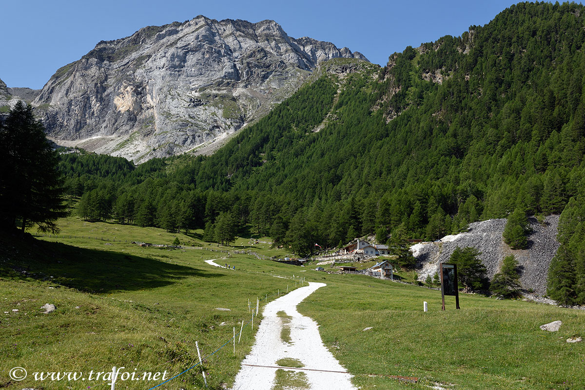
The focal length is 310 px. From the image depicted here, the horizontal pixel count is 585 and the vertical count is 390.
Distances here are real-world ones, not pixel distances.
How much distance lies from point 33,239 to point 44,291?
3077cm

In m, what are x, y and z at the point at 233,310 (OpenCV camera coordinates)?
(-6.91, 13.49, 36.66)

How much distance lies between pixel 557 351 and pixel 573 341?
57.3 inches

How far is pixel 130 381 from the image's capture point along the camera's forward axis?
1102 centimetres

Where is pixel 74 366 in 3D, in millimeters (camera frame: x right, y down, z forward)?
(-8003, 6327, 11547)

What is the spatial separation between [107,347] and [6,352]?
164 inches

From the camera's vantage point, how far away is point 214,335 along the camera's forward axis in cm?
2508

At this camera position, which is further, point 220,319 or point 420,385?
point 220,319

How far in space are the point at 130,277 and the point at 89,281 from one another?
9.14 metres

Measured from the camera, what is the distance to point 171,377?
12.4 m

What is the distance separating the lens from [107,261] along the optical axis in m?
60.2

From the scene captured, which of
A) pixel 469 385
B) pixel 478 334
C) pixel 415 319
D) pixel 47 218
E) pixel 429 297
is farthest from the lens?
pixel 429 297

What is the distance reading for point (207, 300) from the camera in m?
43.8

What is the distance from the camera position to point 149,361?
42.7ft

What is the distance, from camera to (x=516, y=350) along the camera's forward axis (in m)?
17.5

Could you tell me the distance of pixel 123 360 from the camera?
12.5 meters

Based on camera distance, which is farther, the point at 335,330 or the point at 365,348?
the point at 335,330

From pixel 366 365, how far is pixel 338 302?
3094 centimetres

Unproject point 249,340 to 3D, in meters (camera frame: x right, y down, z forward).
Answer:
(-3.29, 11.24, 24.22)

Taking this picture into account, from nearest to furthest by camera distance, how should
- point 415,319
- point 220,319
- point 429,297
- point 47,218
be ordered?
point 415,319 → point 220,319 → point 47,218 → point 429,297

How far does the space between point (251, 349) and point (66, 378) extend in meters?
12.9

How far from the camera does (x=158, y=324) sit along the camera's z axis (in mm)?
22641

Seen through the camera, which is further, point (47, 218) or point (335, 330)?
point (47, 218)
